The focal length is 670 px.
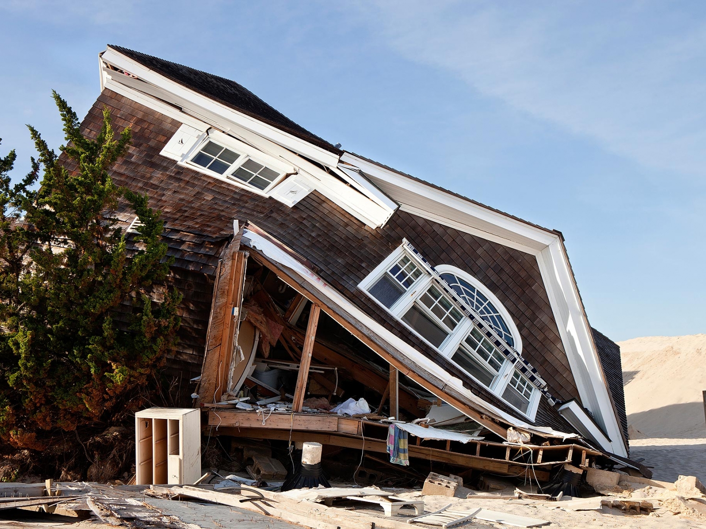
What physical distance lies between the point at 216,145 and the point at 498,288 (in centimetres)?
624

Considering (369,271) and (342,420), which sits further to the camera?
(369,271)

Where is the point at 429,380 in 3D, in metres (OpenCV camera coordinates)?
(1.08, 1.63, 9.48)

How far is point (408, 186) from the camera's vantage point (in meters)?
12.2

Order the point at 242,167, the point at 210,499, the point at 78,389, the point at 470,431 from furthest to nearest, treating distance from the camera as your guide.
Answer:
the point at 242,167
the point at 470,431
the point at 78,389
the point at 210,499

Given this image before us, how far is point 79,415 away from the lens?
900 centimetres

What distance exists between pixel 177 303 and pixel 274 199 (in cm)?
336

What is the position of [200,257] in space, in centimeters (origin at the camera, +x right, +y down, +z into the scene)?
(-231, -10, 1018)

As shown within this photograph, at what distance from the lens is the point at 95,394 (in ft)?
28.7

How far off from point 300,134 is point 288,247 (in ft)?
9.59

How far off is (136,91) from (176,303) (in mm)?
6823

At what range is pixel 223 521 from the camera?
6.23 metres

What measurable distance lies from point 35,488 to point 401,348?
5.15m

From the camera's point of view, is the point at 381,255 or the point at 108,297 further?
the point at 381,255

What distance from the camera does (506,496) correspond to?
9.69 m

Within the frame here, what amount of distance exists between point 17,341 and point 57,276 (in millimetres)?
979

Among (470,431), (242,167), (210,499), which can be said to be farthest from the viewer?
(242,167)

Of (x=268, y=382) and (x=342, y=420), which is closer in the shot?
(x=342, y=420)

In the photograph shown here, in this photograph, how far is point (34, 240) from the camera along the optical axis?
9495 millimetres

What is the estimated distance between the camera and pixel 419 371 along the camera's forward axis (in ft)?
31.3

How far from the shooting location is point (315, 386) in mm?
11166

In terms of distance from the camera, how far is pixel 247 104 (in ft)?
53.5

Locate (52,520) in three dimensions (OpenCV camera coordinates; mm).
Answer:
(-2811, 2400, 6269)
